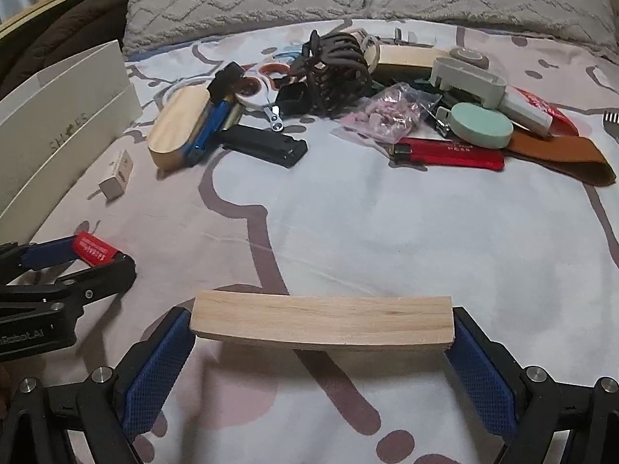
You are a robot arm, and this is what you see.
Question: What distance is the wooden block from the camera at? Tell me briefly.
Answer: From where the picture was taken, the wooden block is about 10.0 cm away.

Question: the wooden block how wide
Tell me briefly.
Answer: A gripper closing on the wooden block needs an opening of about 1.9 cm.

